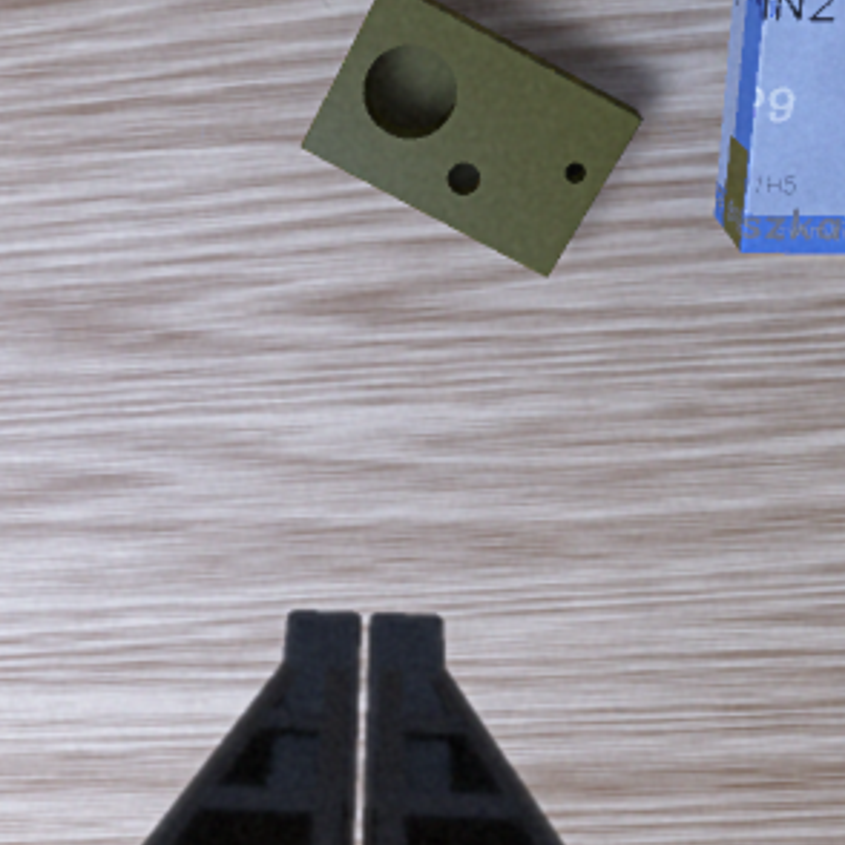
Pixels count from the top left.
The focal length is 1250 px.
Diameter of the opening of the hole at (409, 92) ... 2.8 cm
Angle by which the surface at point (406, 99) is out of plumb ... 90°
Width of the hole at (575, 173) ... 0.7 cm
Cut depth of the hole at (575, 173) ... 1.1 cm
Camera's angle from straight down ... 24°
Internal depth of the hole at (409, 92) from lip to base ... 1.7 cm
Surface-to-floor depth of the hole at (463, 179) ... 1.0 cm
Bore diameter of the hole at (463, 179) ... 1.0 cm
